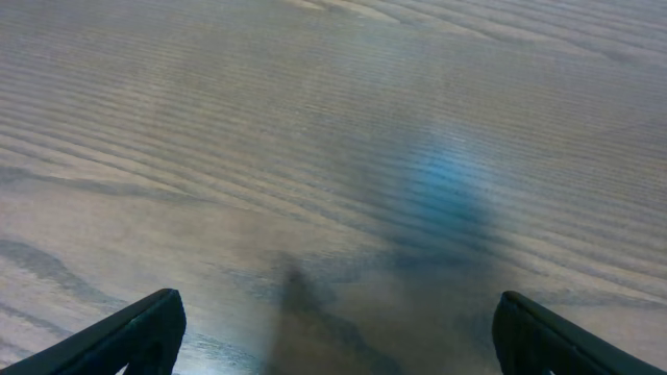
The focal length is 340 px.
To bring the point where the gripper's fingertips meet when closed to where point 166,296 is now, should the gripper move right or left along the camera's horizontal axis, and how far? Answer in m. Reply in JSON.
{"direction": "left", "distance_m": 0.043}

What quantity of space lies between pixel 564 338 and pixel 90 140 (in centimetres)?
25.8

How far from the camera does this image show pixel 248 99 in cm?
23.0

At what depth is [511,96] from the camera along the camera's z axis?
0.768ft

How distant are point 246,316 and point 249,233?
0.142ft

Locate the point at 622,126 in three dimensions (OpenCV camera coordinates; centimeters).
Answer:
(19.1, -4.1, 22.3)

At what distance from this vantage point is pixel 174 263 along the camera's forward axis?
18.0 centimetres

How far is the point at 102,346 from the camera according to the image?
0.06 metres

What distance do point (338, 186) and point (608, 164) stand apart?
0.559 feet

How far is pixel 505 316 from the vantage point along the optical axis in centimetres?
8.9

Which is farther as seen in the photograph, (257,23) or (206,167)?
(257,23)

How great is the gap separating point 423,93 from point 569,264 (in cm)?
13.6

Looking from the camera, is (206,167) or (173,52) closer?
(206,167)

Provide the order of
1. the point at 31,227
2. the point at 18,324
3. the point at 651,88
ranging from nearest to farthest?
the point at 18,324 → the point at 31,227 → the point at 651,88

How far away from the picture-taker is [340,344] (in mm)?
164

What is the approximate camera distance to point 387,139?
0.22m

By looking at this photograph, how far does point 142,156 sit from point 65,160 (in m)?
0.05

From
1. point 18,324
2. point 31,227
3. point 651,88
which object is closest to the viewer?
point 18,324

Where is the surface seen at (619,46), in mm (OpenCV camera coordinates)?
(219, -109, 258)

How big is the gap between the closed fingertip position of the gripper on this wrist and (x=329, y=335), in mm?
80

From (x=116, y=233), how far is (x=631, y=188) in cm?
30.2

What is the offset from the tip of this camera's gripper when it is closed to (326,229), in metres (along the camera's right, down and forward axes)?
(-0.004, -0.011, 0.094)

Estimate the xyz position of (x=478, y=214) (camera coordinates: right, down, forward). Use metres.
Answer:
(0.082, 0.015, 0.194)

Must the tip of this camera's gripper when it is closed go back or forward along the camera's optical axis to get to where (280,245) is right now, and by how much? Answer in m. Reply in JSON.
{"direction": "forward", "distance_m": 0.090}

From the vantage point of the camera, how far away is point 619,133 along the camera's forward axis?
0.22 m

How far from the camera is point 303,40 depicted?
0.842 ft

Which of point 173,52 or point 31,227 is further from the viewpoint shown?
point 173,52
